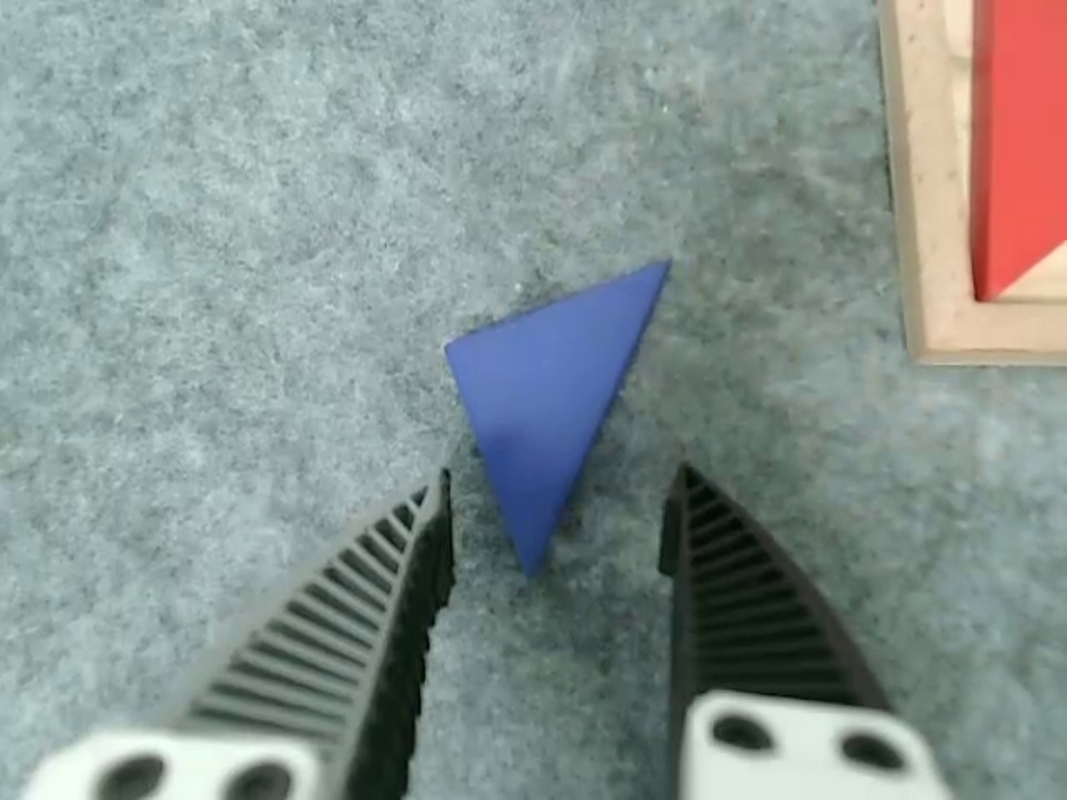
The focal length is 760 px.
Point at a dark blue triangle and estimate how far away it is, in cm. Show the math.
Pixel: (551, 395)
Edges: (446, 350), (606, 421)
Apparent size = √((606 − 446)² + (421 − 350)²) = 175 px
Physical size ≈ 2.9 cm
Depth = focal length × physical size / apparent size = 760 × 2.9 / 175 = 12.6 cm
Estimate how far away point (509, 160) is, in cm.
13.7
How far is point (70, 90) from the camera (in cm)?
14.1
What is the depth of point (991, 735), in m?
0.13
